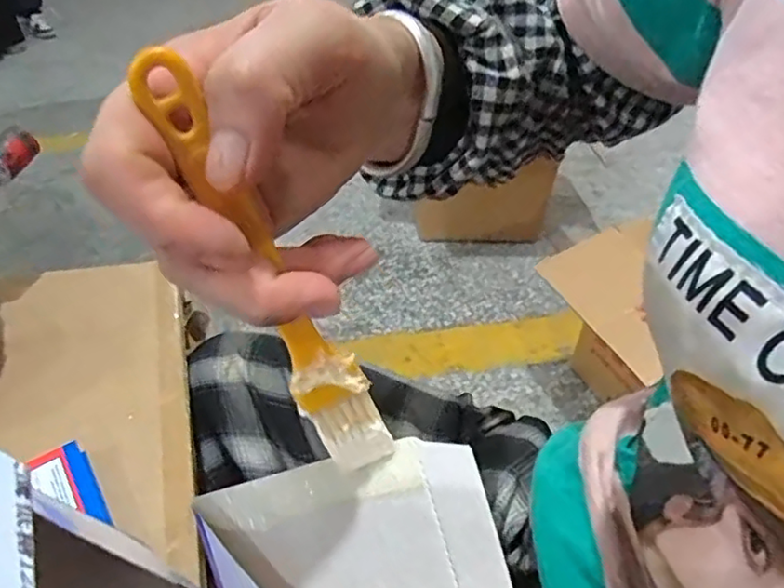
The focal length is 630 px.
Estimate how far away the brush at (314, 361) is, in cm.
18.2
